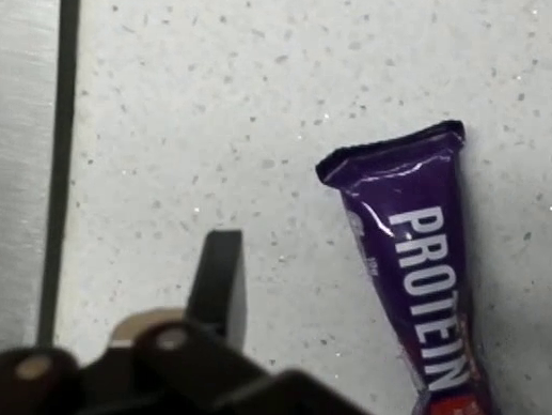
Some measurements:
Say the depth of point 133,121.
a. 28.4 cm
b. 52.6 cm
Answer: a
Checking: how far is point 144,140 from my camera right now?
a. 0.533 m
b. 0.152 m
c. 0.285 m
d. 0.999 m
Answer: c
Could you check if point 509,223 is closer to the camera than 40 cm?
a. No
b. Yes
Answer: b
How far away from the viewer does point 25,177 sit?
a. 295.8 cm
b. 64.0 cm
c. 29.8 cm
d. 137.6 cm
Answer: c
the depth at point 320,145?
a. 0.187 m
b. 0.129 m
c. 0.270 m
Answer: c
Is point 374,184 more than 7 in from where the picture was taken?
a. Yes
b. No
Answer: a
